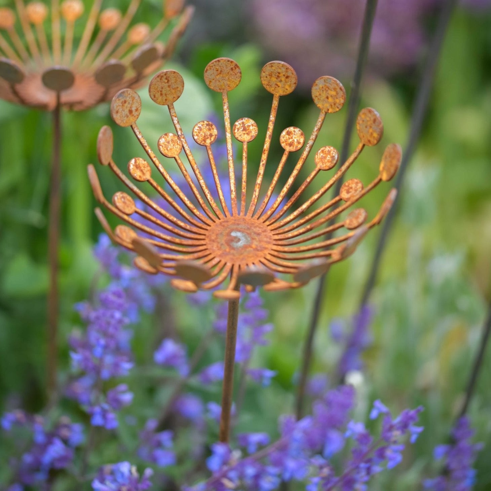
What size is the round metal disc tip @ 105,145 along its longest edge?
Best guess, 22 millimeters.
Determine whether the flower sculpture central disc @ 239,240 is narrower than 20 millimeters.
nope
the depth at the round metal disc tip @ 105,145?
The depth is 516 millimeters.
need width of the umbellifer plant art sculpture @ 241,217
172 millimeters, roughly.
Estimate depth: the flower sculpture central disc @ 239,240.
It's 532 millimeters away.
